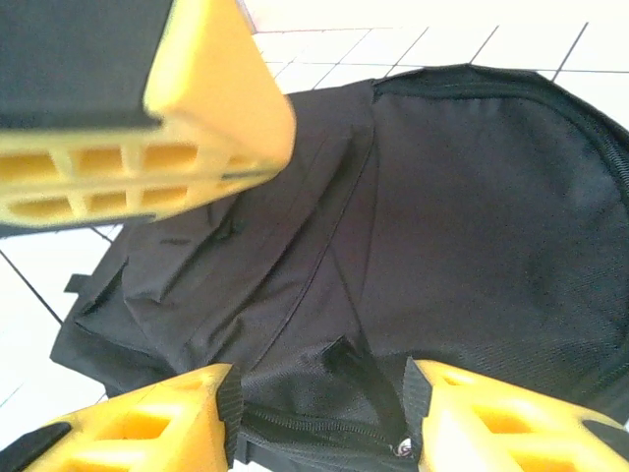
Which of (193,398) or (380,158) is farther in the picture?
(380,158)

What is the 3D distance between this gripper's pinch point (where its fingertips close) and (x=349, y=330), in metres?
0.120

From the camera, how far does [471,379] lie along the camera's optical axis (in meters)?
0.078

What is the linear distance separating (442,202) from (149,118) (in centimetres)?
22.4

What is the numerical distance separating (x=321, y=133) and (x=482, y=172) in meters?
0.131

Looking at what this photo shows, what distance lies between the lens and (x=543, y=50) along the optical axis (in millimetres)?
437

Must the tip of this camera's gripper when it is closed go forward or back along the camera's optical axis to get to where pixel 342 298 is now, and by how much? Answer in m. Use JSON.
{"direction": "forward", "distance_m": 0.134}

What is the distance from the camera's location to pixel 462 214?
0.243 metres

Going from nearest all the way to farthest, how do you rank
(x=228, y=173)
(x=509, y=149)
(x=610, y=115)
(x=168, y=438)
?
1. (x=168, y=438)
2. (x=228, y=173)
3. (x=509, y=149)
4. (x=610, y=115)

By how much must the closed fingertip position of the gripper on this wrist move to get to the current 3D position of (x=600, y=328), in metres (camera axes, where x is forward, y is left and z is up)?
(0.064, -0.115, -0.002)

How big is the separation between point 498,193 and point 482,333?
0.355ft

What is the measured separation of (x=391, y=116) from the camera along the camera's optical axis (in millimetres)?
319

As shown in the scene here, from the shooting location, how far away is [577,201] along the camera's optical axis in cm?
21.7

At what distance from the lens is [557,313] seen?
0.171 metres

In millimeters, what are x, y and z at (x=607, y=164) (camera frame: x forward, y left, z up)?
(212, -162, 42)

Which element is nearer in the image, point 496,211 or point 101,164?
point 101,164

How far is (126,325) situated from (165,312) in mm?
42

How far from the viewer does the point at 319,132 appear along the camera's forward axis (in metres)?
0.324

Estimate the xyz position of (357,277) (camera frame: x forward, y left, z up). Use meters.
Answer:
(0.234, -0.026, -0.023)

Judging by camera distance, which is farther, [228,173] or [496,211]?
[496,211]

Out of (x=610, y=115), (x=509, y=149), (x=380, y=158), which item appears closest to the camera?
(x=509, y=149)

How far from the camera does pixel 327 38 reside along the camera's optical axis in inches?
25.77

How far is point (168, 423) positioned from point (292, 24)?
32.44 inches

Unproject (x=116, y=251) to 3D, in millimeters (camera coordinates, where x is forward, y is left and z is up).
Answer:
(335, 171, -10)

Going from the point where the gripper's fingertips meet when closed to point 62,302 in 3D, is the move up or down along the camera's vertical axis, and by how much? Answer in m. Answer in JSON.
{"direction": "down", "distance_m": 0.037}

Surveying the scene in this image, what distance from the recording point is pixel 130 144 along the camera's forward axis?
62 mm

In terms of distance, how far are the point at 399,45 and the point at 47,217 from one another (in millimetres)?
580
